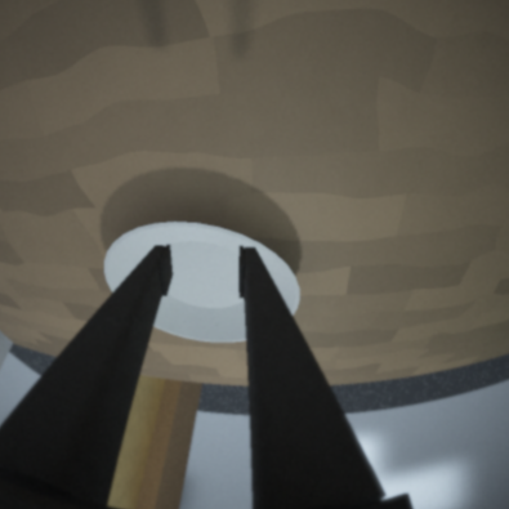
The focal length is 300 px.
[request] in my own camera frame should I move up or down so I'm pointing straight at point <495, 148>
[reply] Up.
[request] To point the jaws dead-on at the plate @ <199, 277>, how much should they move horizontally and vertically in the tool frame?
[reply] Left: 1.3 cm and down: 6.9 cm.
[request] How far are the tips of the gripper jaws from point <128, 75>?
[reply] About 10.4 cm.
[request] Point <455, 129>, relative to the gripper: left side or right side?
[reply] Right.
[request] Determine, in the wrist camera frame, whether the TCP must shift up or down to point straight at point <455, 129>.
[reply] Up.
